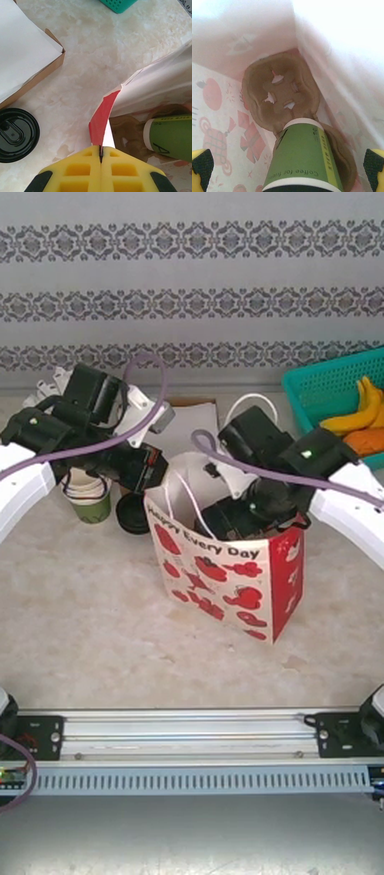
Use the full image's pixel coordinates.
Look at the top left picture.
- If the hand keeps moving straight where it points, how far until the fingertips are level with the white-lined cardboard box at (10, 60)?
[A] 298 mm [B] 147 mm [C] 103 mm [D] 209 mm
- D
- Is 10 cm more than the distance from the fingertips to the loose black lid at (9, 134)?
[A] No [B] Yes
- A
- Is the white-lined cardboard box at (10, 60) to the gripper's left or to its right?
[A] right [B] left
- B
